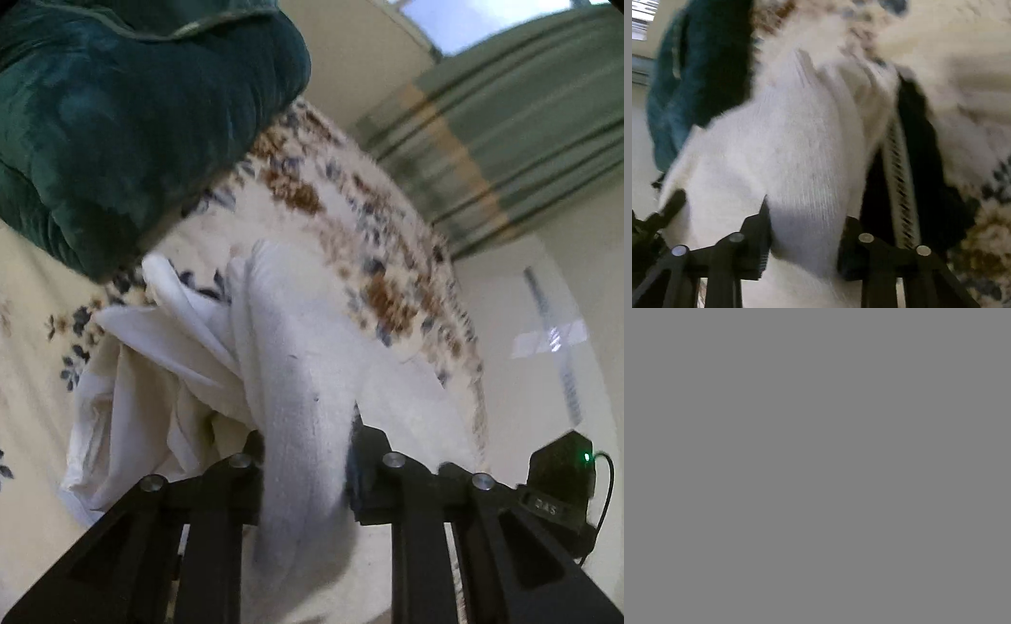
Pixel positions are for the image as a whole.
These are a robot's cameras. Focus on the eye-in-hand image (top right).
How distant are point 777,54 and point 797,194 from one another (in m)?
0.315

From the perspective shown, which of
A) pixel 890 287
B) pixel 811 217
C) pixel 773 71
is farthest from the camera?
pixel 773 71

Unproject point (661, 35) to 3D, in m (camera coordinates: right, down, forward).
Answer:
(-1.158, -0.889, 0.848)

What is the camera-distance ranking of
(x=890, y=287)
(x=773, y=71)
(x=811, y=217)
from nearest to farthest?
(x=890, y=287) < (x=811, y=217) < (x=773, y=71)

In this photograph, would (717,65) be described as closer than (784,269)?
No

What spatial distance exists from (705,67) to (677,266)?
1.435ft

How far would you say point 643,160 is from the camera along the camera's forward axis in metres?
1.252

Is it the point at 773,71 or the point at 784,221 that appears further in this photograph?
the point at 773,71

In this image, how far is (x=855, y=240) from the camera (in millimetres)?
80

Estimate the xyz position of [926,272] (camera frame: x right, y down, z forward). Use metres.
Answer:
(0.042, 0.046, 0.056)

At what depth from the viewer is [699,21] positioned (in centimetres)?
34.4

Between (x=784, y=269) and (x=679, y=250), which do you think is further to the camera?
(x=784, y=269)

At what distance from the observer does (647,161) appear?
4.221 feet

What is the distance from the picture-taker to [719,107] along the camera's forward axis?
0.370 metres

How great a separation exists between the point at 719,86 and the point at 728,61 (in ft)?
0.216

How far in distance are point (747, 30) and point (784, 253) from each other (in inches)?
20.56

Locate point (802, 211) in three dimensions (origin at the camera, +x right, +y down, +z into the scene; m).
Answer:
(-0.009, 0.028, 0.092)

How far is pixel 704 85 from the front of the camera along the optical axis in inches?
14.06

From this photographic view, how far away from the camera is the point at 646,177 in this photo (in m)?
1.260

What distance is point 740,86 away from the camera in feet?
1.260

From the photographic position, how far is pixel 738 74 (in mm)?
383

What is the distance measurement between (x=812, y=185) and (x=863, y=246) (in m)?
0.039
